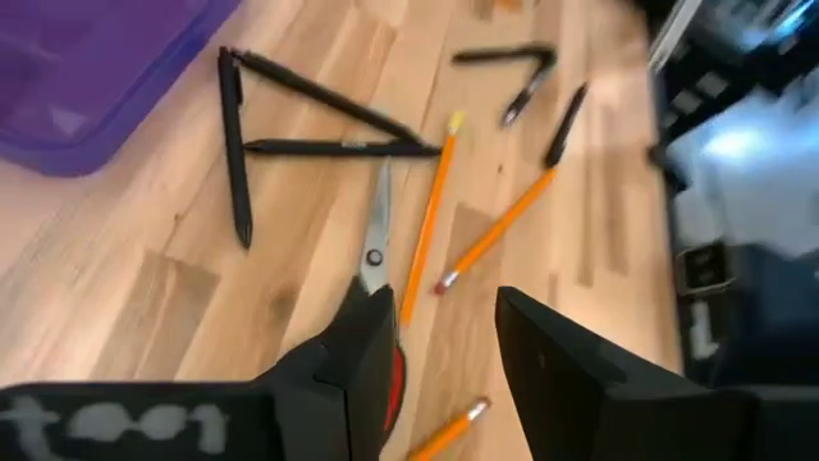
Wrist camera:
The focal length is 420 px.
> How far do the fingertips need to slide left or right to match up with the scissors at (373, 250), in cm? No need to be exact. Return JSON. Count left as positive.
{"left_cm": 4}
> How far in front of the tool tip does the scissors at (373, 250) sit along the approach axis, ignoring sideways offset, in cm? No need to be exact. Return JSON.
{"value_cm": 15}
